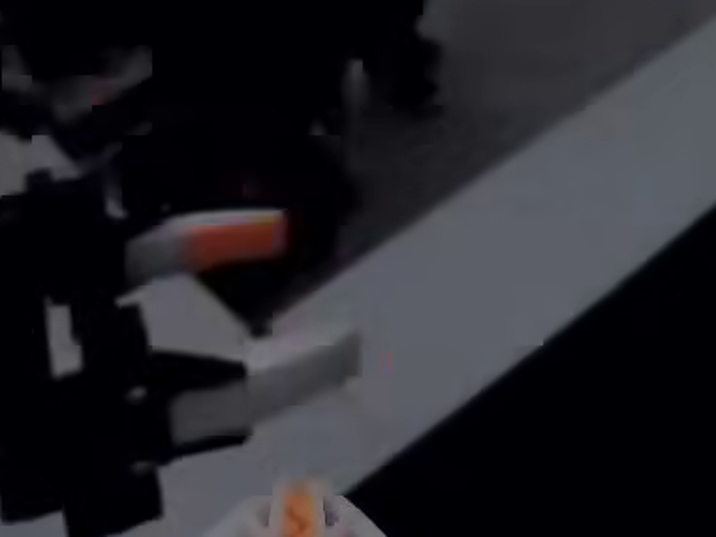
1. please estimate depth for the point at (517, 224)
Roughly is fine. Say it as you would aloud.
Eighty-seven centimetres
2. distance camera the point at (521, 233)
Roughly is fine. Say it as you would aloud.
Eighty-five centimetres
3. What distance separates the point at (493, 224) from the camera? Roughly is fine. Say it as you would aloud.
Eighty-eight centimetres
